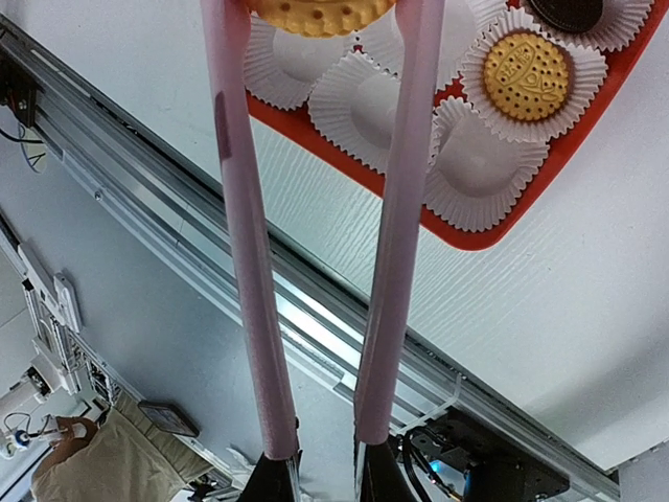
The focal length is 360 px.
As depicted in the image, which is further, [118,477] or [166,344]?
[118,477]

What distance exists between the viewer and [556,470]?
0.921 feet

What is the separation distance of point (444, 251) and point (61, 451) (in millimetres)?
1004

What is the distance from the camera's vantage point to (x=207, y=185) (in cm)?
30.1

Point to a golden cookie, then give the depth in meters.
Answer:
(314,14), 0.081 meters

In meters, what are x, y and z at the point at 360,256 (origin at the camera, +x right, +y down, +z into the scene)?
(0.025, 0.004, 0.271)

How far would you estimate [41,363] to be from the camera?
735 millimetres

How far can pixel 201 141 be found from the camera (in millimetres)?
278

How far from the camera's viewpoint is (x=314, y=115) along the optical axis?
0.20m

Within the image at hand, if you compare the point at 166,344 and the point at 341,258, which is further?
the point at 166,344

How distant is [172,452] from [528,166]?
3.026 feet

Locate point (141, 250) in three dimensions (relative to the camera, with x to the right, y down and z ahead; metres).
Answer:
(-0.203, -0.001, 0.359)

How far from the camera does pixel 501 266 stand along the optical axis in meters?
0.23

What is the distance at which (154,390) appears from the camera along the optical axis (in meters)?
0.55

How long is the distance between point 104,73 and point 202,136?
0.15 metres

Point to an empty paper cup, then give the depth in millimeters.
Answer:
[361, 105], 205 millimeters

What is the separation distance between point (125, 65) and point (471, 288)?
0.36 metres

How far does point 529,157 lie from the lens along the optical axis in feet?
0.56

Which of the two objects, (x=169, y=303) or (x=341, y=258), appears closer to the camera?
(x=341, y=258)
